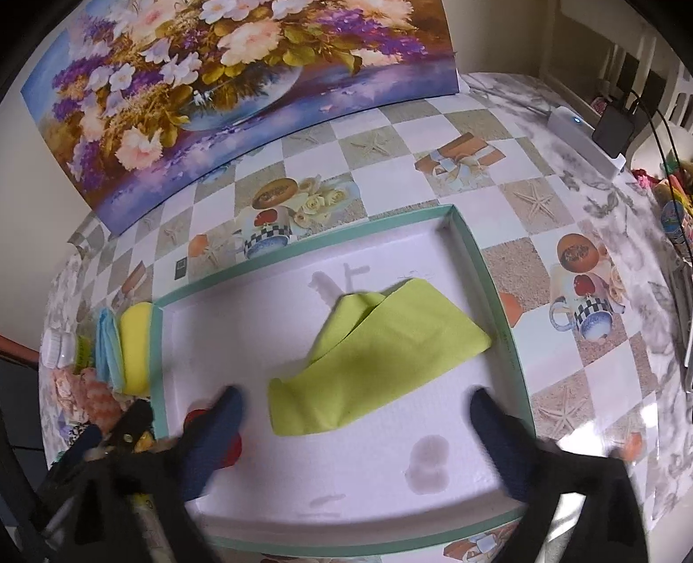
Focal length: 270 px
The distance from the camera to the spot at pixel x=448, y=251 is 20.8 centimeters.
Seen from the camera, the spot at pixel x=547, y=287 lies at a depth of 18.0 centimeters.
The spot at pixel x=488, y=420 sits 7.8 centimeters from the camera.
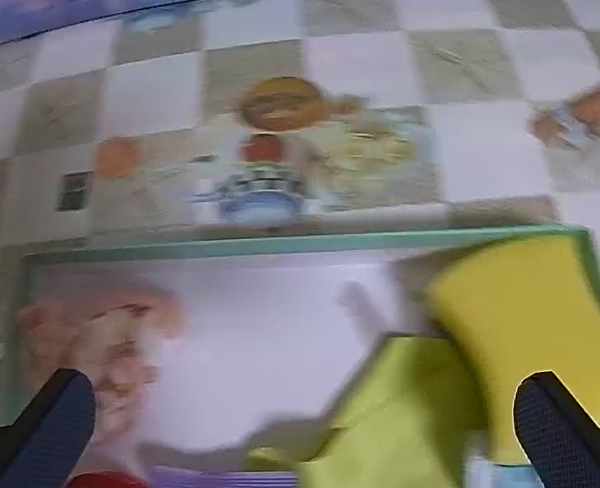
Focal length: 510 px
The distance from the camera to the spot at pixel x=426, y=279 is 24.4 centimeters.
Seen from the camera, the spot at pixel x=225, y=44 lies at a depth of 30.9 centimeters.
The spot at pixel x=411, y=119 sits 28.0 centimeters from the camera.
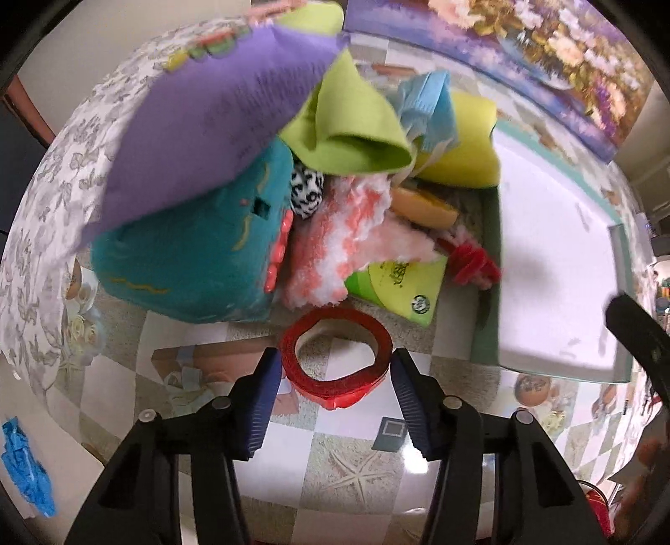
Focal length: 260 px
The distance from the camera to the spot at pixel x=332, y=475 is 13.5 centimeters.
Seen from the camera, the spot at pixel x=547, y=324 lies at a depth of 16.5 centimeters.
The spot at pixel x=303, y=319 sits 14.0 centimeters from the camera.
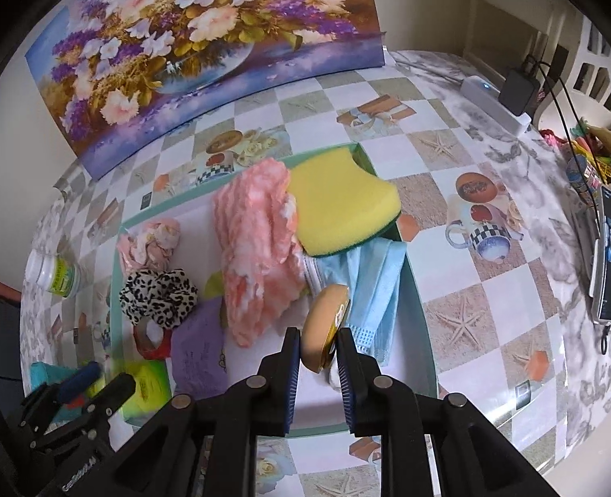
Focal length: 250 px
The distance from the camera to the spot at pixel x=409, y=448 is 4.0 centimeters.
Seen from the camera, the spot at pixel x=366, y=210 lies at a depth of 16.1 centimeters.
The spot at pixel x=437, y=122 sits 25.1 centimeters from the camera.
